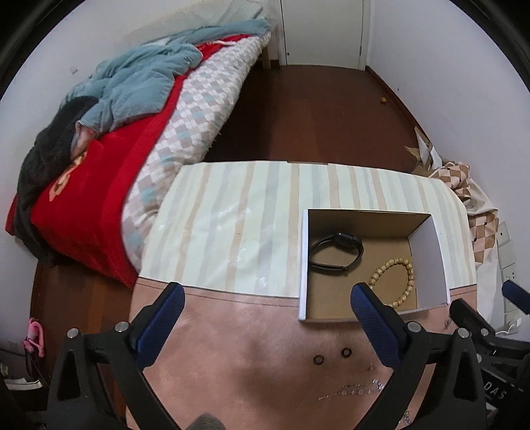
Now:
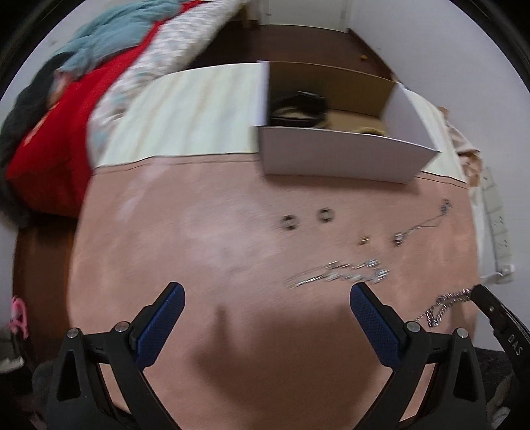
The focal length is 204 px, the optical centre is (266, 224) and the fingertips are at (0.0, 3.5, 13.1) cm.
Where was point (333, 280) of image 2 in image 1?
[346, 394]
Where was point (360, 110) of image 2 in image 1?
[392, 235]
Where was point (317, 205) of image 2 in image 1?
[340, 345]
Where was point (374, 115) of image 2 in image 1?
[403, 237]
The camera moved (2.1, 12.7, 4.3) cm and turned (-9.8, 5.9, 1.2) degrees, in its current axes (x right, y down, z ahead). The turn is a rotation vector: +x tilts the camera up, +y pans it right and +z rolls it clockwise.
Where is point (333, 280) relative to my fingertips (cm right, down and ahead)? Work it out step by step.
In image 1: (346, 394)
Lens distortion: too large to triangulate
Depth ≈ 16.9 cm
Right of the camera ≈ 5.9 cm
Down from the camera ≈ 5.0 cm
From the fingertips = (right, down, depth) - fingertips = (5.9, 5.0, 16.9) - (0.0, 3.5, 13.1) = (5.9, 1.5, 3.8) cm
Is that point where the fingertips would close? no
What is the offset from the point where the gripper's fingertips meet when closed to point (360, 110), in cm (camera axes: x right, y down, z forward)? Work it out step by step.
In image 1: (392, 235)
Lens distortion: too large to triangulate
Depth ≈ 22.9 cm
Right of the camera ≈ 13.2 cm
Down from the camera ≈ -15.8 cm
From the fingertips = (right, down, depth) - fingertips = (13.2, -15.8, 22.9) - (0.0, 3.5, 13.1) = (13.2, -19.3, 9.8) cm
Is that point where the fingertips would close? no
